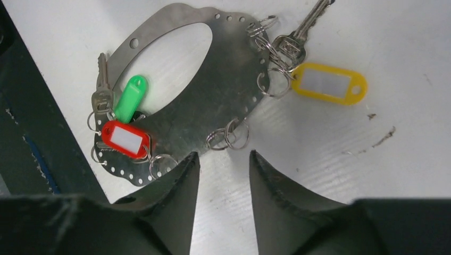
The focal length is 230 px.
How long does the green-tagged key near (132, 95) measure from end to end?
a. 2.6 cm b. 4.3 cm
b
